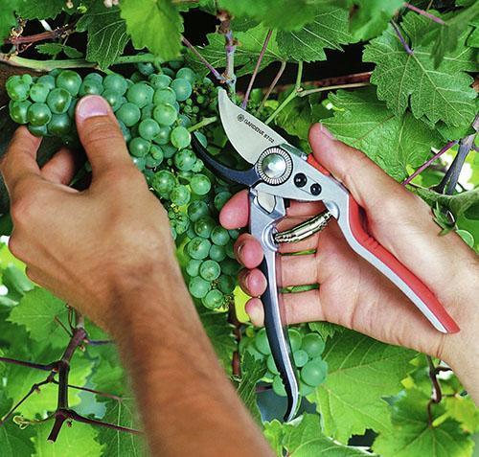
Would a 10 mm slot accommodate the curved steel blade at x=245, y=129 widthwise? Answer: nope
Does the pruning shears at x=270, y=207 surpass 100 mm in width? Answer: nope
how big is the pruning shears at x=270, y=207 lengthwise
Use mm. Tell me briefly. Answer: I'd say 208 mm.
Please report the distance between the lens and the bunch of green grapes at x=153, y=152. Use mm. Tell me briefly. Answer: It's 743 mm away.
